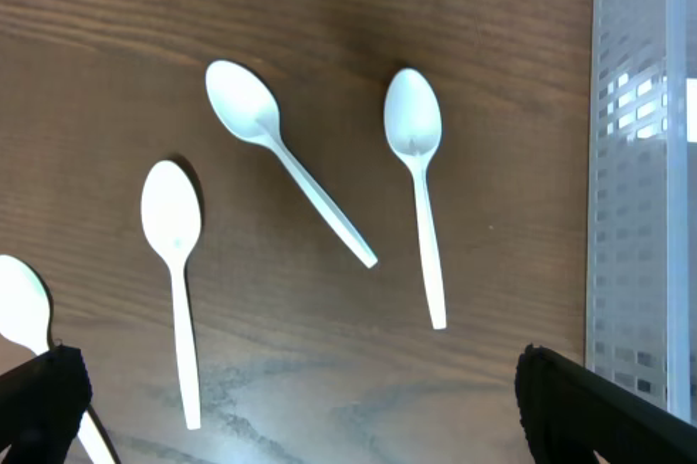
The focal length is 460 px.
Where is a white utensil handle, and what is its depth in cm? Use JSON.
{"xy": [432, 274], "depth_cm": 29.9}
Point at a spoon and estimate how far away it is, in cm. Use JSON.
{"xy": [243, 102], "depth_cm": 30.8}
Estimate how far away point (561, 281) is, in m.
0.30
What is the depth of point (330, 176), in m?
0.31
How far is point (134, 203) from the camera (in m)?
0.31
